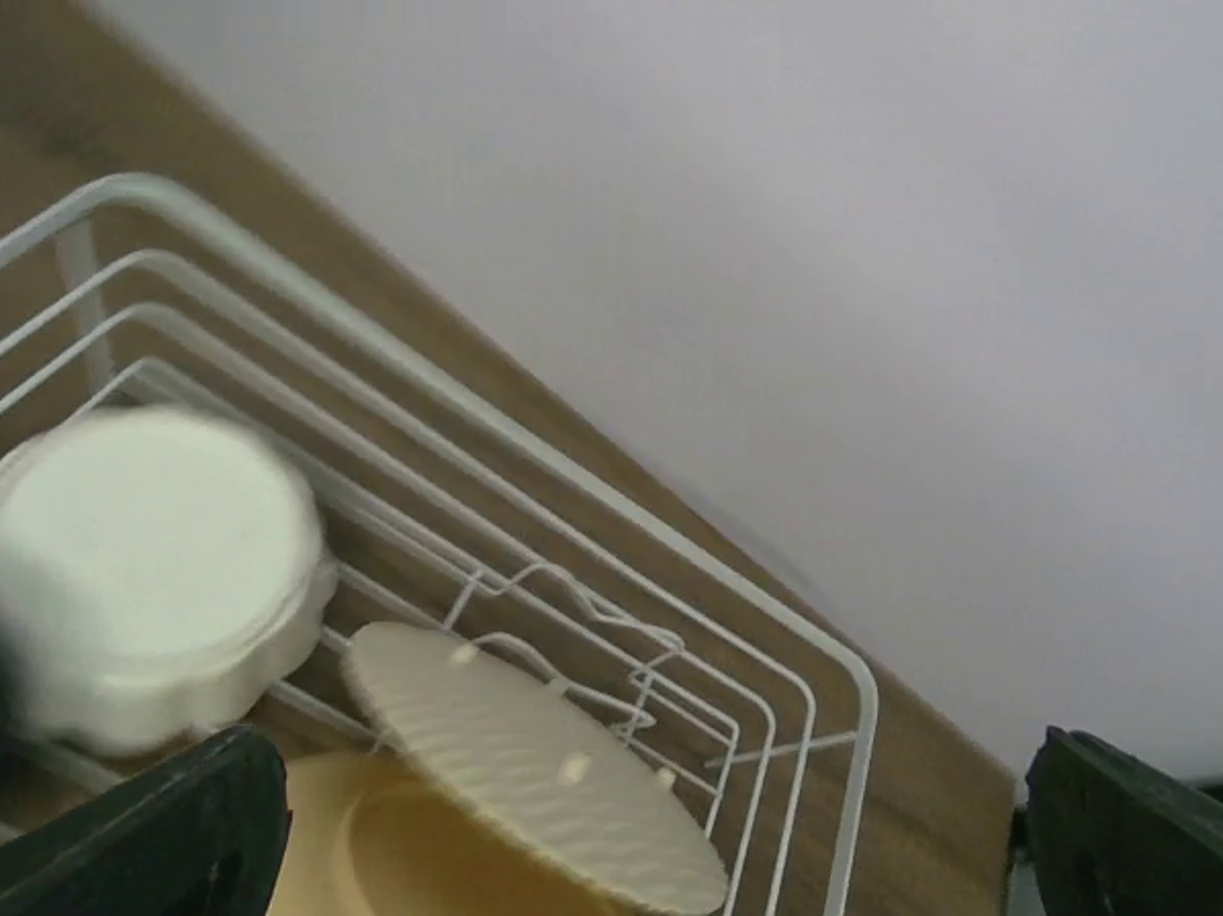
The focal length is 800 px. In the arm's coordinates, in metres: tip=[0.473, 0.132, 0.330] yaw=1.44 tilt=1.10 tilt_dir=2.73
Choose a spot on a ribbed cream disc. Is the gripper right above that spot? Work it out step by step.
Ribbed cream disc: at (487, 730)
Where the gripper would land: (346, 914)
Gap right in the image ~ 0.035 m
Gap up in the image ~ 0.058 m
Image right, in the arm's axes = (cos(yaw), sin(yaw)) = (cos(1.44), sin(1.44)) = (0.130, 0.991)
Image up, in the arm's axes = (-sin(yaw), cos(yaw)) = (-0.991, 0.130)
Move = gap right * image right + gap up * image up = 0.035 * (0.130, 0.991) + 0.058 * (-0.991, 0.130) = (-0.053, 0.042) m
Target = tip + move = (0.473, 0.132) + (-0.053, 0.042) = (0.420, 0.174) m
Distance to move = sqrt((-0.053)**2 + 0.042**2) = 0.068 m
Lined up (within 0.02 m)? 0.068 >= 0.02, so no
